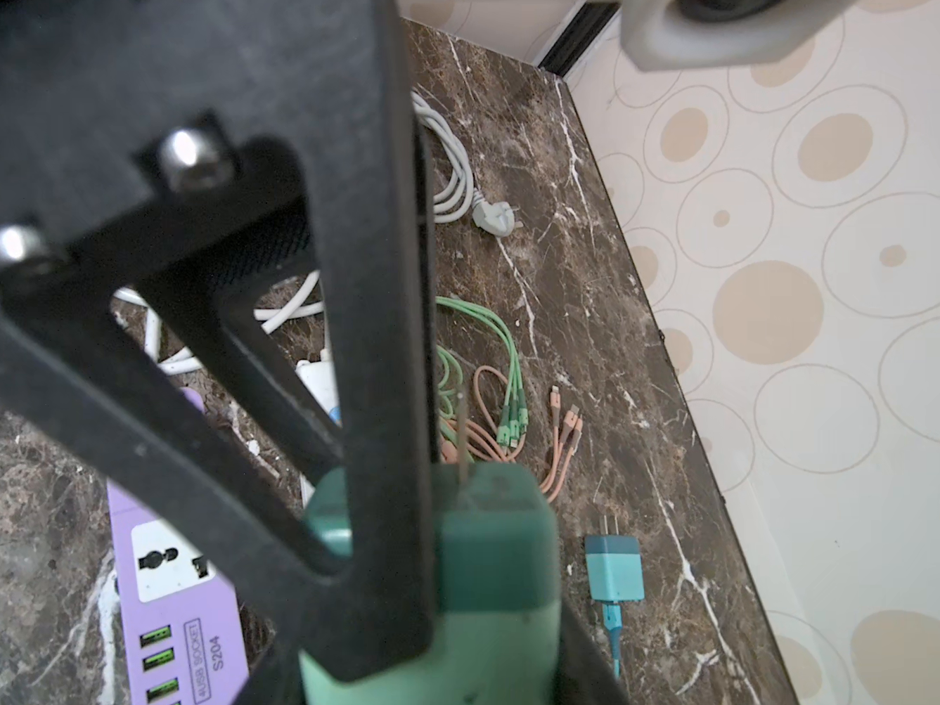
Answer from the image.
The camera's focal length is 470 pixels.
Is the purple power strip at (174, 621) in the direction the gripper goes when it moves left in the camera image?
yes

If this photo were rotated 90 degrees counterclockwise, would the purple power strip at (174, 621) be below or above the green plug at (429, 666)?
below

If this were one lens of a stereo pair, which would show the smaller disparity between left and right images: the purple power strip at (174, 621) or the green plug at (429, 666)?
the purple power strip

